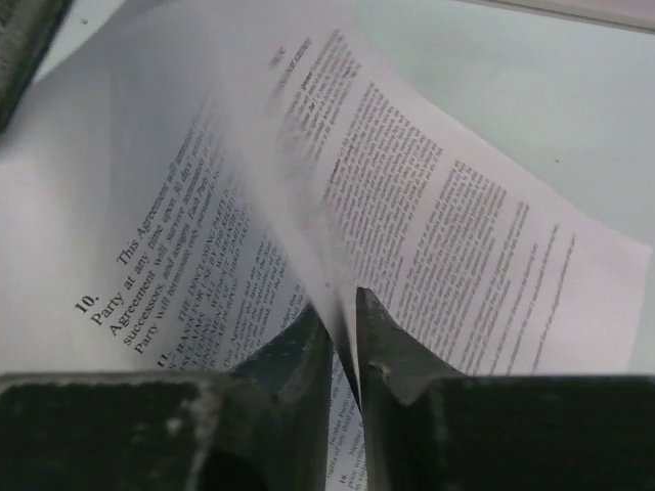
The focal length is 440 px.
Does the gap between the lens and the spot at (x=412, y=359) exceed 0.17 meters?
nope
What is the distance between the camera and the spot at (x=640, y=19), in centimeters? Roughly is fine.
Roughly 42 centimeters from the viewpoint.
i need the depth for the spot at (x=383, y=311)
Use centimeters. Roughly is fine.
12 centimeters from the camera.
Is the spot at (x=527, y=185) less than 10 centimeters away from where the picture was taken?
nope
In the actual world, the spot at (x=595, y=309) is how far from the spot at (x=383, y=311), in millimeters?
It's about 198 millimeters.
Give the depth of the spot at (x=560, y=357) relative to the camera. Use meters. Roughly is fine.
It's roughly 0.24 meters from the lens.
